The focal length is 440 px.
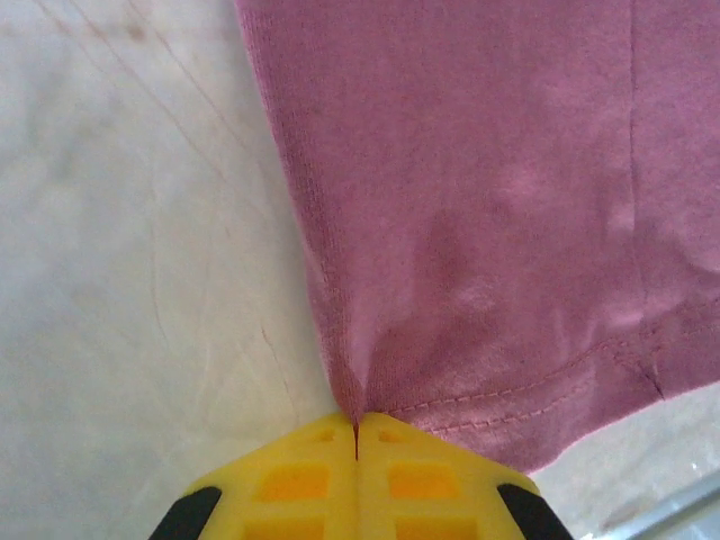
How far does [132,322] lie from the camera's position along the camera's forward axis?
74 millimetres

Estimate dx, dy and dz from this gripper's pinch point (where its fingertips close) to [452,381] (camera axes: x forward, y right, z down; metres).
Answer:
(0.008, 0.022, -0.010)

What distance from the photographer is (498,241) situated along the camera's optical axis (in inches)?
3.84

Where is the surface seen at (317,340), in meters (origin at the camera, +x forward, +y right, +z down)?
(0.088, -0.007, 0.014)

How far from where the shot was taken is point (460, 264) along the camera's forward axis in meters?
0.10

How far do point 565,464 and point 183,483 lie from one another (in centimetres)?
10.5

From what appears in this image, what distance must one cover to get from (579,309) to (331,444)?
73 mm

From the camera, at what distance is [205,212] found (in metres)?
0.07

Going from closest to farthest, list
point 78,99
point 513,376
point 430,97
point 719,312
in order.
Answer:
1. point 78,99
2. point 430,97
3. point 513,376
4. point 719,312

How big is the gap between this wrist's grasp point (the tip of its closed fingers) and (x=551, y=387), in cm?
5.3

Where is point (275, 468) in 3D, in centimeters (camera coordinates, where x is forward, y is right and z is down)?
(7.0, -1.3, 3.1)

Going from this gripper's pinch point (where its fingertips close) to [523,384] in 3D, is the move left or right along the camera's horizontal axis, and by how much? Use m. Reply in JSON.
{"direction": "right", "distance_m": 0.041}

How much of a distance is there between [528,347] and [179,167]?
0.09m

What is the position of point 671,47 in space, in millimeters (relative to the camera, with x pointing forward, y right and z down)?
(103, 75, -53)

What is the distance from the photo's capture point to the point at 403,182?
3.40 inches

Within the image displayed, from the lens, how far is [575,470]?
13.0 cm

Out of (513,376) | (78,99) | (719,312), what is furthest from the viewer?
(719,312)

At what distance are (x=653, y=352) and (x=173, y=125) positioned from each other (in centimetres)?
13.4

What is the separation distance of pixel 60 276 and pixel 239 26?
0.05 metres

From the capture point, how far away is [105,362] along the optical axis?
0.07 metres

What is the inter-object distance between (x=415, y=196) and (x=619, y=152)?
0.06 m

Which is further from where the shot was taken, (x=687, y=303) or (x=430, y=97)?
(x=687, y=303)

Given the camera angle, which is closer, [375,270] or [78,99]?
[78,99]

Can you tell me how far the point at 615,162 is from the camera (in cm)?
10.5

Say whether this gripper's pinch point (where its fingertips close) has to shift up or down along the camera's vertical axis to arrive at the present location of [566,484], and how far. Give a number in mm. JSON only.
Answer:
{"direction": "down", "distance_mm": 28}

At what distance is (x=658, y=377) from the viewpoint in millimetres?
126

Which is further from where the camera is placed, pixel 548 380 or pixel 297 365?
pixel 548 380
